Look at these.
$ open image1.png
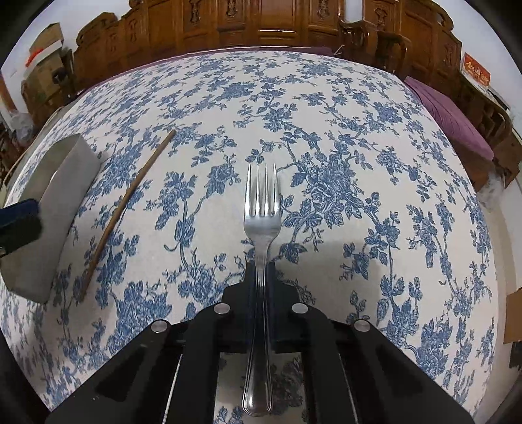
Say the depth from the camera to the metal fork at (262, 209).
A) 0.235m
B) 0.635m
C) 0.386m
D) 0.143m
D)
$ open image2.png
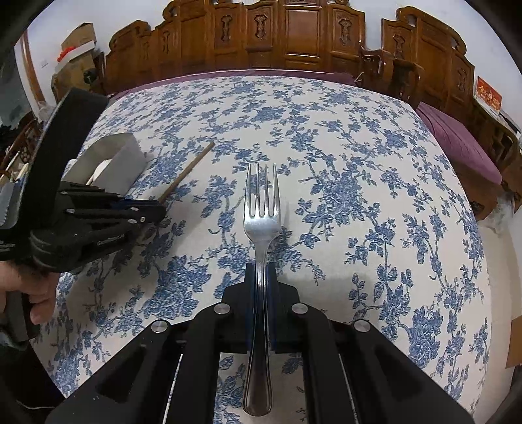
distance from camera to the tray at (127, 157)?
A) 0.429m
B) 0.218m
B)
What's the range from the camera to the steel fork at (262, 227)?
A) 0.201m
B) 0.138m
B)
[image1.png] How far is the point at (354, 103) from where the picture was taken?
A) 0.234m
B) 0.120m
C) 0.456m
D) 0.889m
A)
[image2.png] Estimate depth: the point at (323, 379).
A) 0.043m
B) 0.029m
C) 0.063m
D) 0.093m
A)
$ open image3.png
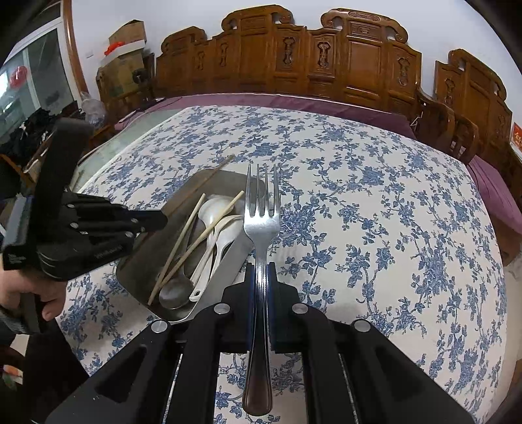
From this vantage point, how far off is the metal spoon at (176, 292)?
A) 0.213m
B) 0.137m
A)
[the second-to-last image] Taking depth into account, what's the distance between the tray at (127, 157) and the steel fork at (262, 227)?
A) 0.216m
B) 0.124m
A)
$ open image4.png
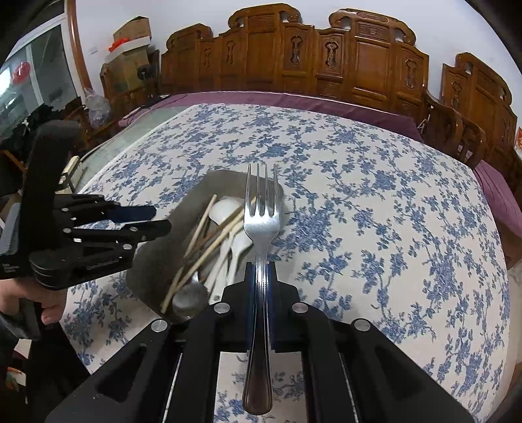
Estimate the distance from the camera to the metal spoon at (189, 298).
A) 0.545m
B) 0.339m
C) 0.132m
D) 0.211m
D)
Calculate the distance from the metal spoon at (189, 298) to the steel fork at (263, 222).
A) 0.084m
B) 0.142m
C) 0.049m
B)
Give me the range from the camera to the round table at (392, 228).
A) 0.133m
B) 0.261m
B)
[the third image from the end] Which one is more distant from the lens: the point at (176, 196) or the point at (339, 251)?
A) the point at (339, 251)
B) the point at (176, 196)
B)
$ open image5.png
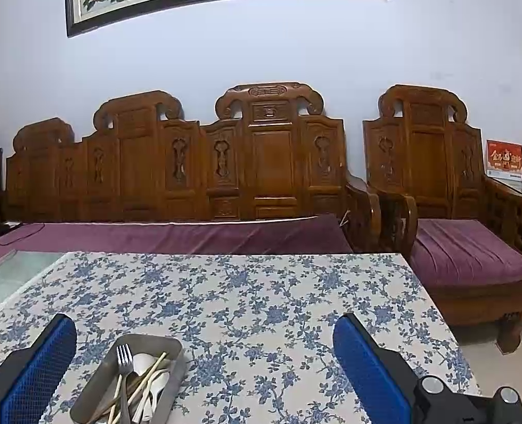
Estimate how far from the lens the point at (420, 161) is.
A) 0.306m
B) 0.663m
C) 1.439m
C)
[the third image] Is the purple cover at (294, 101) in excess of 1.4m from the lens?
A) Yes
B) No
B)
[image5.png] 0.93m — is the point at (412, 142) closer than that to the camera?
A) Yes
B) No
B)
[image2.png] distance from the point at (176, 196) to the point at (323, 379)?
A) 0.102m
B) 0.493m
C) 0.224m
C)
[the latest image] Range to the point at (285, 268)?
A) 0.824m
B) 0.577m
A)
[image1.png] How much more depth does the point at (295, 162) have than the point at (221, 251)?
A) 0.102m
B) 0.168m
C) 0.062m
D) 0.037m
D)
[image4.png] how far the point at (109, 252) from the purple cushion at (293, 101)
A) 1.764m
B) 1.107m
B)
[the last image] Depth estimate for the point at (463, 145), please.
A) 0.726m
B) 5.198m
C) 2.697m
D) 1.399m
D)
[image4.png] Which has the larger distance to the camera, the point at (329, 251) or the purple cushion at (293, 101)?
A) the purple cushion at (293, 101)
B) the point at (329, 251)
A)
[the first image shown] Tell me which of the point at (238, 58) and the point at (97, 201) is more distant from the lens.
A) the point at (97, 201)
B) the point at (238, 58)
B)
